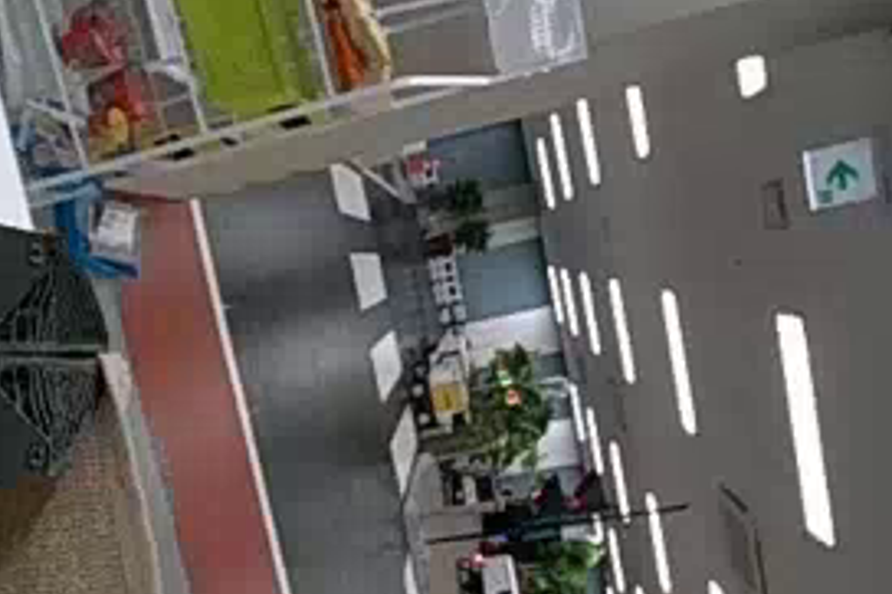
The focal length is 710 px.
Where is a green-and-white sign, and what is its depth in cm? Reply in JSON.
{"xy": [841, 175], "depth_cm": 266.4}
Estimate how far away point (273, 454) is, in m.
3.529
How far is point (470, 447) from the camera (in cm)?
881.5
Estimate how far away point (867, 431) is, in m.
3.203
